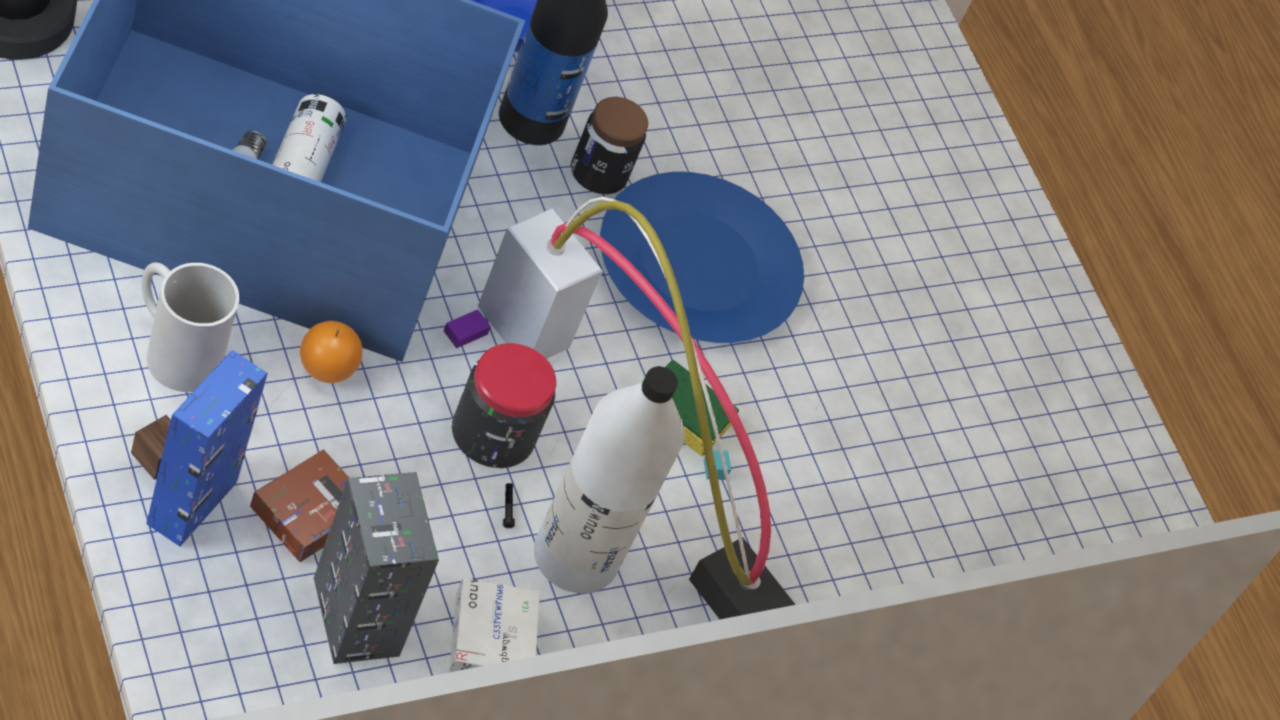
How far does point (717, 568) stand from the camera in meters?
2.662

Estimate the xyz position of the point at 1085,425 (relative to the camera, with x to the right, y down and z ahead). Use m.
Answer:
(0.487, 0.072, 2.951)

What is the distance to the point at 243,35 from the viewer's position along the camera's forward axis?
2.871 meters

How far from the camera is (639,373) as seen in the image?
2.827 meters

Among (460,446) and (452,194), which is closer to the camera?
(460,446)

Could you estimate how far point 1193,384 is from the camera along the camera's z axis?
13.800ft

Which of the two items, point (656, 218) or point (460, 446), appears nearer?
point (460, 446)

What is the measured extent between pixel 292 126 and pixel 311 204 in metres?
0.261

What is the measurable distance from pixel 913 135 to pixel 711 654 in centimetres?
83.2

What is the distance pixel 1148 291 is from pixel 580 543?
1.938m

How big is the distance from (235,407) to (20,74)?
595 millimetres

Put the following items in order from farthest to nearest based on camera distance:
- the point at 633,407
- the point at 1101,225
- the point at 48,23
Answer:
the point at 1101,225 → the point at 48,23 → the point at 633,407

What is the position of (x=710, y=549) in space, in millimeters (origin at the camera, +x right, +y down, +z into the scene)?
(71, 191, 2724)

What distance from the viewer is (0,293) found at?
12.171 ft

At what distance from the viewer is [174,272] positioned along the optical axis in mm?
2602

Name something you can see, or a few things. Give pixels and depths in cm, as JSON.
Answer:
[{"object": "box", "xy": [302, 504], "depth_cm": 259.2}]

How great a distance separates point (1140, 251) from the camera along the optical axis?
170.86 inches

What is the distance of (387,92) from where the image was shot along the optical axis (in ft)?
9.478
